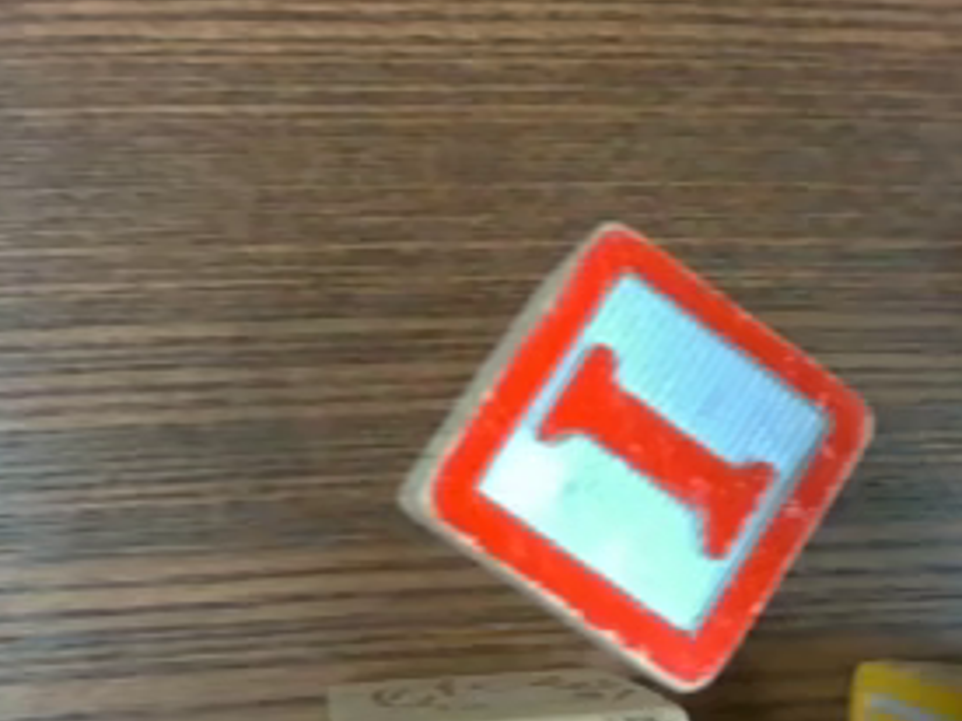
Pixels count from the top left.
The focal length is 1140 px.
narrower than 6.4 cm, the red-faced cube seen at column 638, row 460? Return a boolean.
True
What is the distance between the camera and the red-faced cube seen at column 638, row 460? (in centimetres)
9.6 cm.
